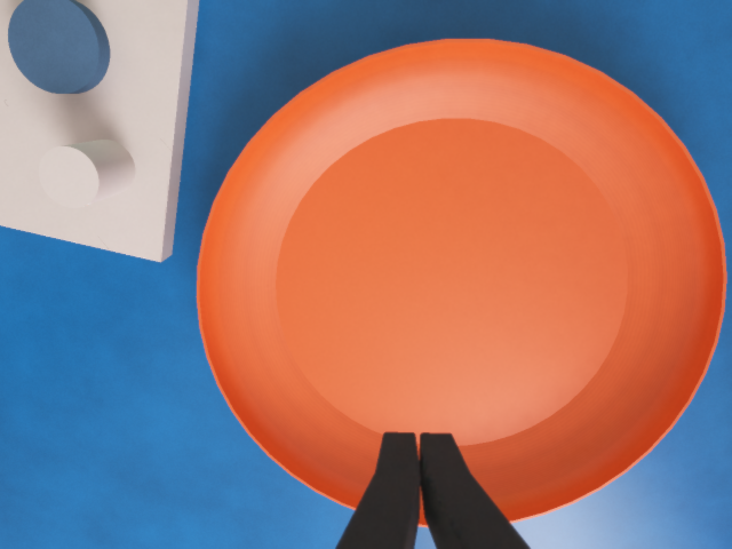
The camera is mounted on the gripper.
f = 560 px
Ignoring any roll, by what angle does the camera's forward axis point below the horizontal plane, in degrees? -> Approximately 71 degrees.
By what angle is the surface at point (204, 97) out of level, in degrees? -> Approximately 0 degrees.
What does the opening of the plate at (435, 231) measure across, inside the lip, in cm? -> Approximately 22.5 centimeters.
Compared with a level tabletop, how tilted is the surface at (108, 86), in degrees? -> Approximately 0 degrees.
